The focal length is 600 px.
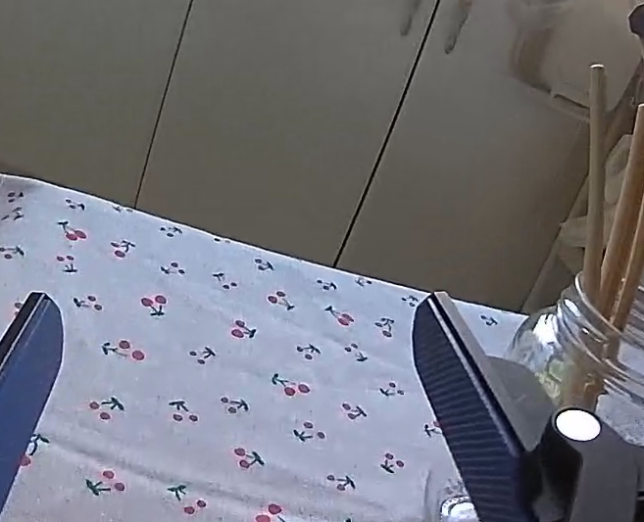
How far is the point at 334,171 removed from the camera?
3.299 feet

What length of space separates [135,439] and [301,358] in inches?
4.28

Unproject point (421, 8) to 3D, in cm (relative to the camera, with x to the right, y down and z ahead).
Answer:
(16.4, -38.4, 87.2)

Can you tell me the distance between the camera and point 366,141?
0.978m

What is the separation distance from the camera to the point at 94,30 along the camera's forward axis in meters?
0.901

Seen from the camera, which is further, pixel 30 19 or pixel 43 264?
pixel 30 19

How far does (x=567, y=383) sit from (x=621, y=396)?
0.065 feet

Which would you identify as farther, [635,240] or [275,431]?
[275,431]

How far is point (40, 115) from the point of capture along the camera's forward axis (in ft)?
3.198

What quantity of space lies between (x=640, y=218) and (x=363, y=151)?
0.800 meters

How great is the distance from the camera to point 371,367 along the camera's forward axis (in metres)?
0.323

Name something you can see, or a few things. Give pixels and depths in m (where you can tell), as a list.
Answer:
- cherry-print cloth (200, 490): 0.213 m
- glass jar (617, 372)

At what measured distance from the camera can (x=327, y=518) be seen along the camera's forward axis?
225 millimetres

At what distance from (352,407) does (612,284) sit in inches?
5.53

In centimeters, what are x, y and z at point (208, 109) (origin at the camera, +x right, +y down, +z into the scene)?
(-18.7, -25.0, 96.2)

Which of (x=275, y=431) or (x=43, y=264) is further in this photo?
(x=43, y=264)

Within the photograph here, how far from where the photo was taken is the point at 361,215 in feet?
3.420

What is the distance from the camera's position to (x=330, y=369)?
310 millimetres
